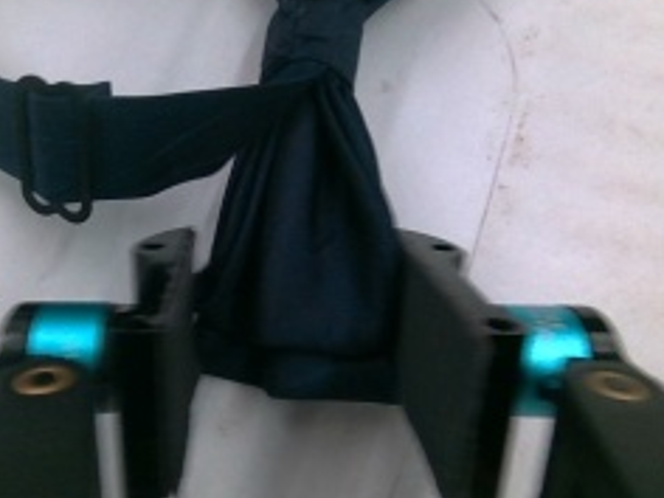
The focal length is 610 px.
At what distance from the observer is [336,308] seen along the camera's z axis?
92mm

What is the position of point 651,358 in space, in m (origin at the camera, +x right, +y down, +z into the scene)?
(0.057, 0.020, 0.121)

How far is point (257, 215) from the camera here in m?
0.09

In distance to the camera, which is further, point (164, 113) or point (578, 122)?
point (578, 122)

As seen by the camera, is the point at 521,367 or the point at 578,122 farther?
the point at 578,122

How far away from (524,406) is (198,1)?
96 millimetres

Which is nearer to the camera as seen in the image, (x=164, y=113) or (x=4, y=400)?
(x=4, y=400)

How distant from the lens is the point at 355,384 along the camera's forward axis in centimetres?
9.2

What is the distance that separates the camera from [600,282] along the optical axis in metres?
0.12

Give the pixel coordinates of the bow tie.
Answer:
(291,251)

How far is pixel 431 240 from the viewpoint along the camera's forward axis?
0.10 m

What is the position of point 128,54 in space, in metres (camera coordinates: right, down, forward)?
(-0.041, -0.039, 0.117)

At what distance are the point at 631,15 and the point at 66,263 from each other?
123mm

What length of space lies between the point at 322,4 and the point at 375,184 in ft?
0.10

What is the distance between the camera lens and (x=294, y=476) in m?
0.11

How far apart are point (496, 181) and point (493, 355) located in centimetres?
5.9

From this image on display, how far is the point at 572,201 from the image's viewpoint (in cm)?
12.4

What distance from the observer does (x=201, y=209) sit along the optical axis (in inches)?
4.06
